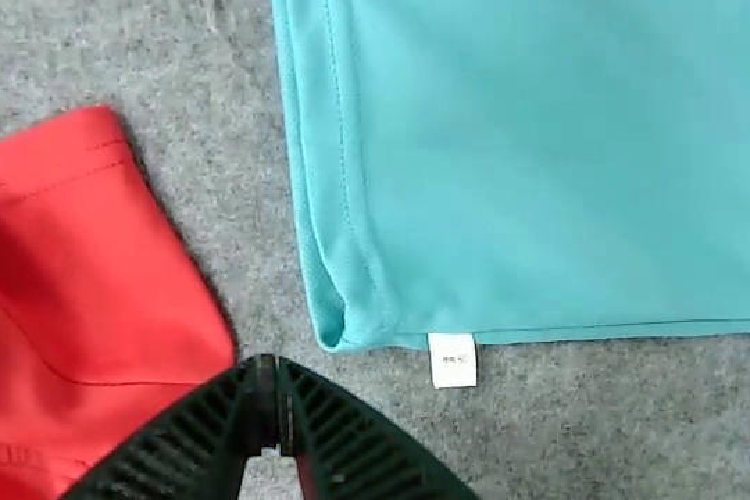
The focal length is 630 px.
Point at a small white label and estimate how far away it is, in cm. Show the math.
Position in the image: (450, 361)
Opposite edges: (452, 335), (452, 386)
Size in the image = 386 - 335 = 51 px
Real size ≈ 1.8 cm
Distance = focal length · real size / size in the image = 630 · 1.8 / 51 = 22.2 cm
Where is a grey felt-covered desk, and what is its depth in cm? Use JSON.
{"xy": [39, 28], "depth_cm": 19.6}
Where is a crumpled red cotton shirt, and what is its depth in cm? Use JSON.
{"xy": [24, 306], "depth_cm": 20.3}
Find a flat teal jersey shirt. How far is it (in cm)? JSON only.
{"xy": [539, 138], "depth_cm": 20.0}
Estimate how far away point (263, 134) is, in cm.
20.1
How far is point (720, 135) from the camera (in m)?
0.201
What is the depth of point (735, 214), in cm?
20.5
